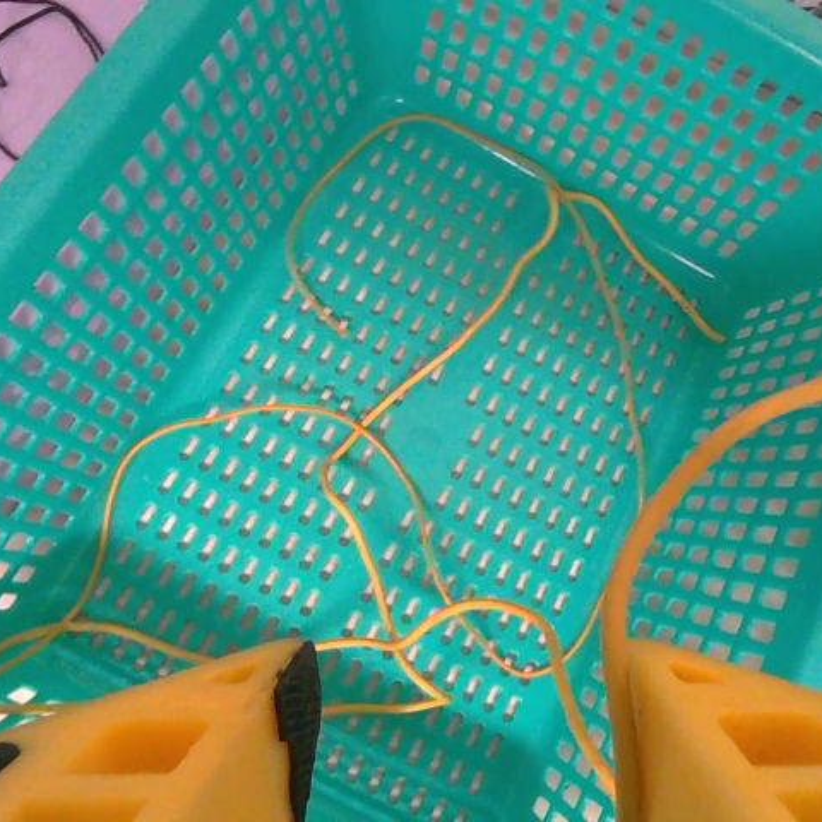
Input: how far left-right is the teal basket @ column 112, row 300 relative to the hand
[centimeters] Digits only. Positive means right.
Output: -11.1
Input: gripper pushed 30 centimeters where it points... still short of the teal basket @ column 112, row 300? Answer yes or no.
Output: No
